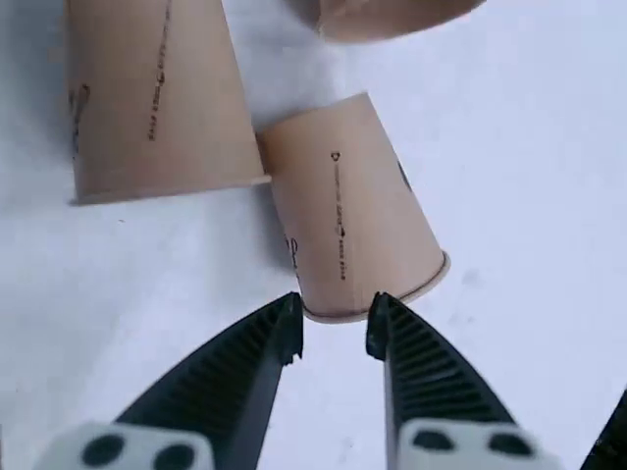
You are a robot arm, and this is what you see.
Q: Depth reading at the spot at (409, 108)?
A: 25.0 cm
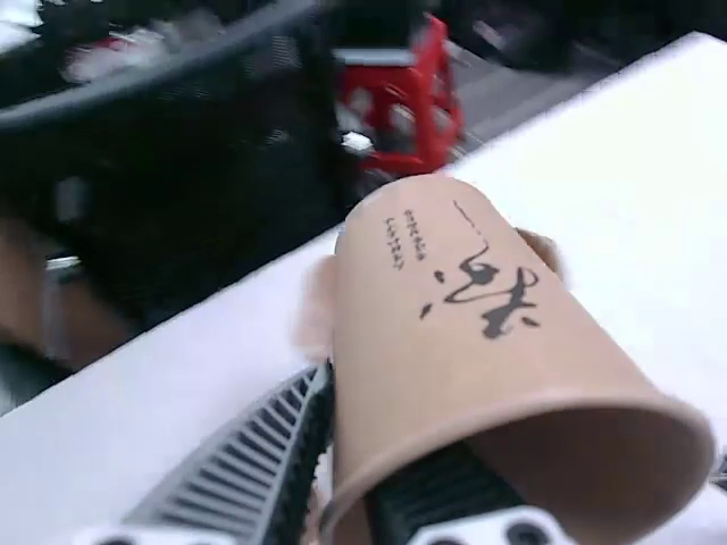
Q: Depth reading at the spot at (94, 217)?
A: 66.2 cm
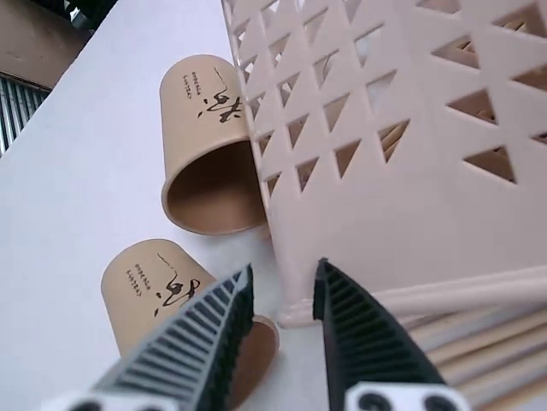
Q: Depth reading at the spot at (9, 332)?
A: 32.4 cm
